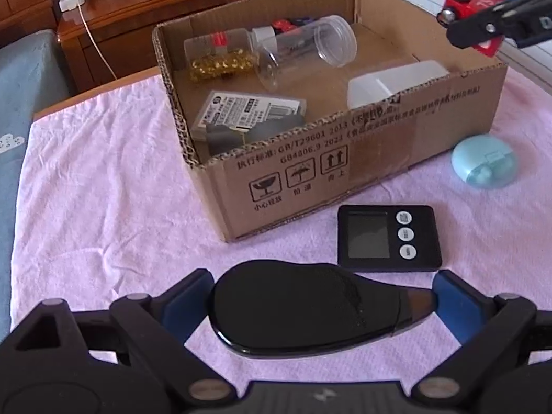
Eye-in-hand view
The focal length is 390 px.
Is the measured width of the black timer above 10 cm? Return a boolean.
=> false
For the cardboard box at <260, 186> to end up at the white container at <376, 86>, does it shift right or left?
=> right
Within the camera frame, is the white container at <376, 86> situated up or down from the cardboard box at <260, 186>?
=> up
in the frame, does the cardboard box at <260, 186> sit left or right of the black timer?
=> left
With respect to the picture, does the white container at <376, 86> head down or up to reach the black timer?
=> down
